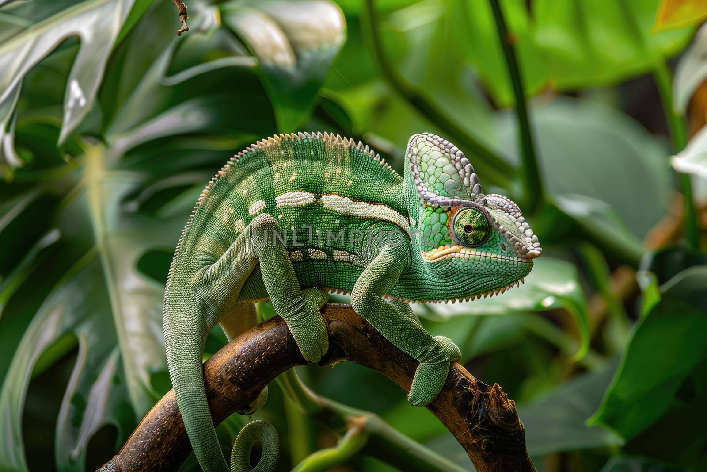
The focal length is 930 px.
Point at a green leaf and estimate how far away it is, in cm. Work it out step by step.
Pixel: (530, 297)
Edge pixels: (413, 308), (583, 293)
Size in pixels = √((583 − 413)² + (308 − 293)²) = 171 px
Actual size ≈ 8.0 cm
Depth = focal length × actual size ÷ size in pixels = 930 × 8.0 ÷ 171 = 43.5 cm
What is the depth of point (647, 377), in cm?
46.6
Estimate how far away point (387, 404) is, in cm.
51.2
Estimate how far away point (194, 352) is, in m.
0.344
